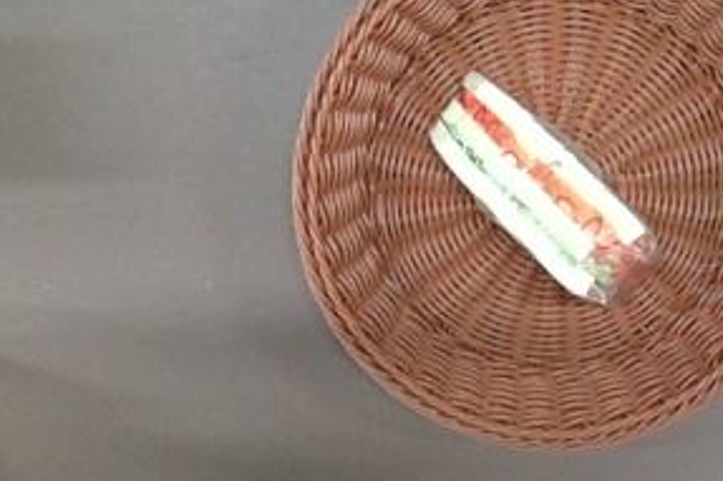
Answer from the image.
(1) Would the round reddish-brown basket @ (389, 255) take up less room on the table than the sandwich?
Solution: No.
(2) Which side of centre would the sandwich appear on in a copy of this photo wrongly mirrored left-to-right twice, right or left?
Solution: Right.
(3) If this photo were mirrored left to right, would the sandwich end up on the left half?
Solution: Yes.
